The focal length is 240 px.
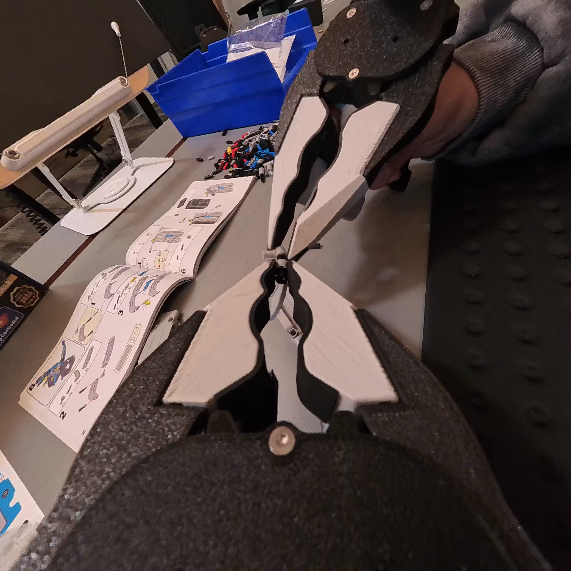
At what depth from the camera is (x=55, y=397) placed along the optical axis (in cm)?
23.5

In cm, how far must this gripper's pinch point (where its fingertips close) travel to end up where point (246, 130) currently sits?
44.4

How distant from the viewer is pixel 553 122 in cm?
17.7

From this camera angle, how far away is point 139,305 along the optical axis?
24.9 cm

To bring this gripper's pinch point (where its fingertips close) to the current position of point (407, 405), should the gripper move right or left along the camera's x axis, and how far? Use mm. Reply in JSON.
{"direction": "right", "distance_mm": 32}

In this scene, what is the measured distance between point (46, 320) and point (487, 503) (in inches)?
17.61

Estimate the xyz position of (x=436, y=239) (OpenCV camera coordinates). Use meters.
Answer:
(0.126, -0.038, 0.200)

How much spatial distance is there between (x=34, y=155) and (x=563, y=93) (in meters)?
0.544

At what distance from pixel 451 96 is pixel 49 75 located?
0.490 meters

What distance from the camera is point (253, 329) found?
3.38 inches

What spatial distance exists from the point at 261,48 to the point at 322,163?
0.478m

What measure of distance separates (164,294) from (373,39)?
10.02 inches

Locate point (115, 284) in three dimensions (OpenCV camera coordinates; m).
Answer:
(-0.197, -0.001, 0.278)

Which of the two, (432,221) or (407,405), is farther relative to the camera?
(432,221)

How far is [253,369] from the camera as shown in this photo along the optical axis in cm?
7.1

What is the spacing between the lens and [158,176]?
0.467 m

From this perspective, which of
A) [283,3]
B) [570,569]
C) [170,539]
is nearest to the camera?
[170,539]

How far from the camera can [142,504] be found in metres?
0.043

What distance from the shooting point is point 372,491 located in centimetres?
4.4

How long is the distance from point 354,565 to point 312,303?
7.1cm

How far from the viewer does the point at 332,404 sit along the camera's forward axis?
2.69 inches

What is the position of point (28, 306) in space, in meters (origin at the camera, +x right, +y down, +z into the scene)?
(-0.360, 0.029, 0.336)

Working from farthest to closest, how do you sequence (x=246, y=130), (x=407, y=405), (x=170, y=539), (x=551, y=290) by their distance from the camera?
(x=246, y=130)
(x=551, y=290)
(x=407, y=405)
(x=170, y=539)

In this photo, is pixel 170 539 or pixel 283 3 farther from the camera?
pixel 283 3

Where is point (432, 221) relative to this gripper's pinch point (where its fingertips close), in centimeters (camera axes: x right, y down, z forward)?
(13.3, -4.3, 6.3)

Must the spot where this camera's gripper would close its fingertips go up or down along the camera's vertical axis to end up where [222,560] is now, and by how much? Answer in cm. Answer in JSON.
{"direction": "down", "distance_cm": 5.7}
